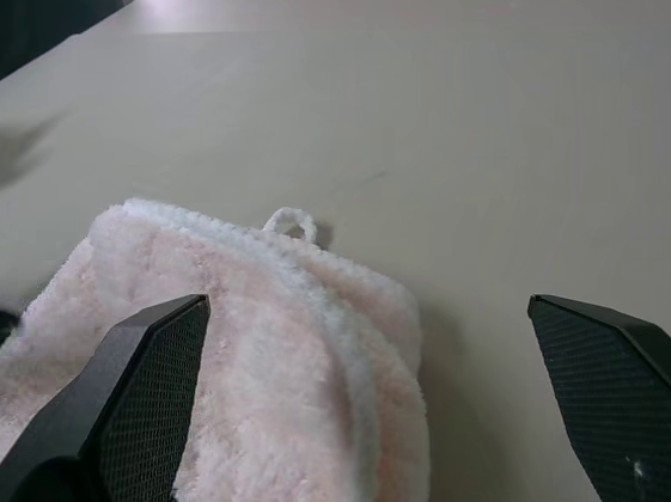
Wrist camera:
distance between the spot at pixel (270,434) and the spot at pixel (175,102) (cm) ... 31.4
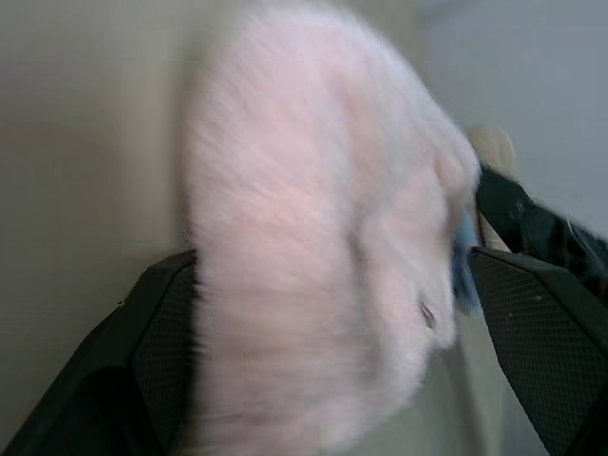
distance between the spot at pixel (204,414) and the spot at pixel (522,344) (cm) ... 6.8
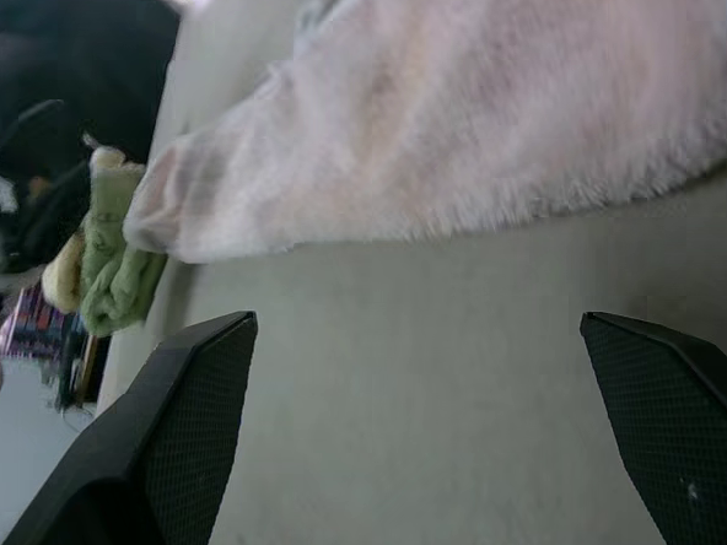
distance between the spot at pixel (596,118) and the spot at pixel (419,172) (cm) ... 5.6
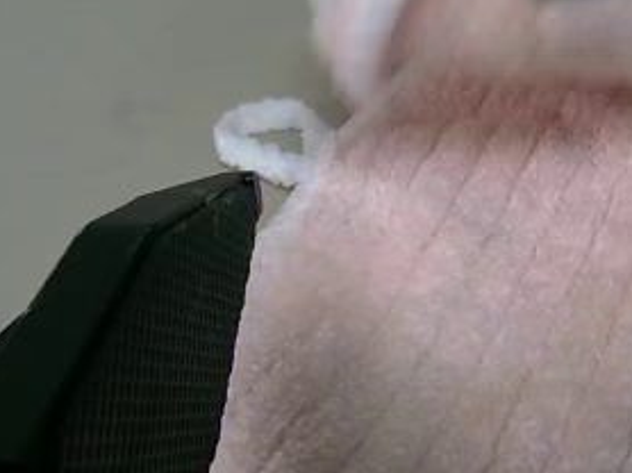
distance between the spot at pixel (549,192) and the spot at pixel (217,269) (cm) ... 11.8
